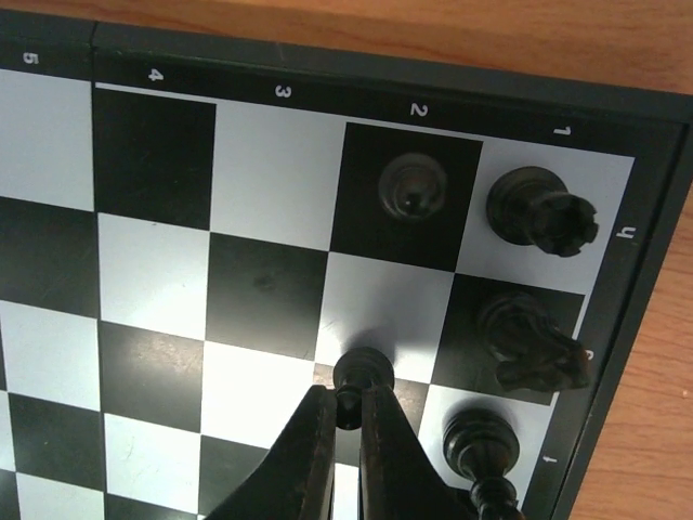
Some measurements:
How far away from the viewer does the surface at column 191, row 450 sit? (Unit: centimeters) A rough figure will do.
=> 13 centimeters
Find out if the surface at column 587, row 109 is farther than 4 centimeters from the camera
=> yes
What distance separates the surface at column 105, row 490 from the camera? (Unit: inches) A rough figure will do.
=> 5 inches
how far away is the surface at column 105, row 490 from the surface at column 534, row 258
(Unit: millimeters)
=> 151 millimeters
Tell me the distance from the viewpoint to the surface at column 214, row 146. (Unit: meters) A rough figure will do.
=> 0.10 meters
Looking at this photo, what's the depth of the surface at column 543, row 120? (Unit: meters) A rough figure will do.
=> 0.09 meters
